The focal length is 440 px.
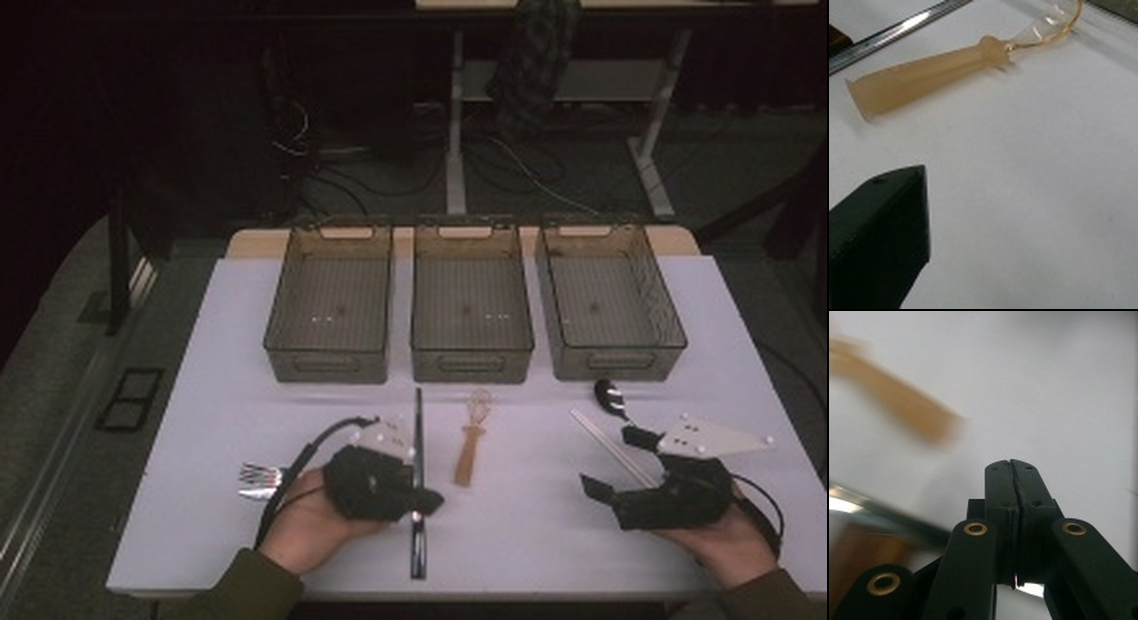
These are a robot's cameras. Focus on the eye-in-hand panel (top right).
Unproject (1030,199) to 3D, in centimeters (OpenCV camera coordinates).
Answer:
(1.9, 1.8, 17.3)

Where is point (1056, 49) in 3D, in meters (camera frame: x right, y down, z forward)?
(0.041, -0.058, 0.236)

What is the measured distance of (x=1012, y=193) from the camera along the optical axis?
17.7 centimetres

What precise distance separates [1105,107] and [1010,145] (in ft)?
0.158

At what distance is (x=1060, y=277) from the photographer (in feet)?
0.486

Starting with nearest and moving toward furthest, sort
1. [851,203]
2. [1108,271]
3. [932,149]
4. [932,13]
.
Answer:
[851,203]
[1108,271]
[932,149]
[932,13]

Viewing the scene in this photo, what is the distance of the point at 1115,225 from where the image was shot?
0.157 meters

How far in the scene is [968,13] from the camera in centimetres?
27.8

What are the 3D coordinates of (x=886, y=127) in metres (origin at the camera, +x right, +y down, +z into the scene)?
(-0.045, -0.013, 0.220)

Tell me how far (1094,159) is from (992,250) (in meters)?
0.057

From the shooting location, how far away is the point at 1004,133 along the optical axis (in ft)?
0.658

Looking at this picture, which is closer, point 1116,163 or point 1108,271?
point 1108,271

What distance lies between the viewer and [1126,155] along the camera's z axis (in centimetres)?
17.7

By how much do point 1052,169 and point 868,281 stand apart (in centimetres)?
11.9

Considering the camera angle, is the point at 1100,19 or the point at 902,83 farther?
the point at 1100,19

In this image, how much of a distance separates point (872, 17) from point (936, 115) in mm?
114

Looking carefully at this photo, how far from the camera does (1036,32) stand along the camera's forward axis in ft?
0.817

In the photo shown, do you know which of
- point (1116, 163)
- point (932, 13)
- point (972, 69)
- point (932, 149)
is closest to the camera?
point (1116, 163)

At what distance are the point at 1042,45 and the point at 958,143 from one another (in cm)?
8.0

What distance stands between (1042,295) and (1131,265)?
0.032 meters

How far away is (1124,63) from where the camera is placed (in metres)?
0.217

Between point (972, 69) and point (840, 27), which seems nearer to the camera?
point (972, 69)

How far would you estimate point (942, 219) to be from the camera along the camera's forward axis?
0.577 feet
